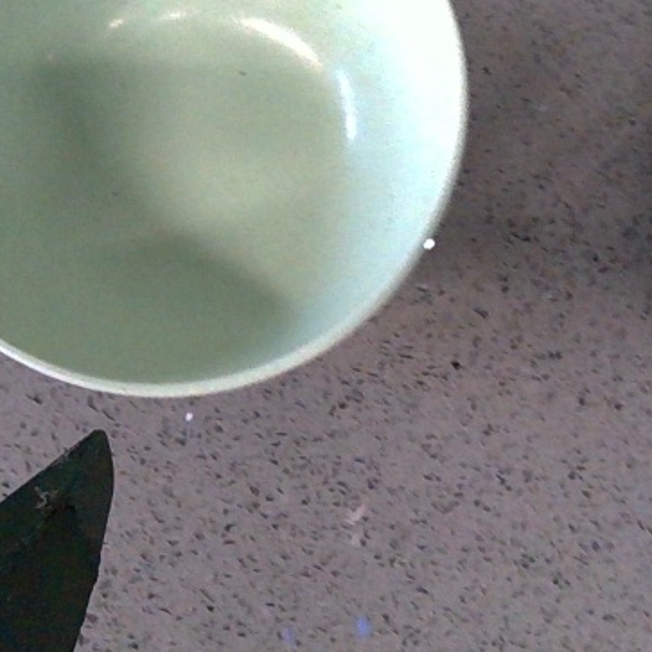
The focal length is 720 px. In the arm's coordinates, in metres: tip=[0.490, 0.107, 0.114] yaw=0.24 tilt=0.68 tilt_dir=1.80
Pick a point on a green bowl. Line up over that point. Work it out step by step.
Green bowl: pixel (164, 76)
Where the gripper would land: (351, 427)
Error right in the image ≈ -0.058 m
Error up in the image ≈ 0.102 m
Image right, in the arm's axes = (cos(yaw), sin(yaw)) = (cos(0.24), sin(0.24)) = (0.971, 0.238)
Image up, in the arm's axes = (-sin(yaw), cos(yaw)) = (-0.238, 0.971)
Move = error right · image right + error up · image up = -0.058 · (0.971, 0.238) + 0.102 · (-0.238, 0.971) = (-0.081, 0.085) m
Target = tip + move = (0.490, 0.107) + (-0.081, 0.085) = (0.409, 0.192) m
Length of the move = √((-0.081)² + 0.085²) = 0.117 m
Lined up already (within 0.02 m)? 0.117 ≥ 0.02, so no
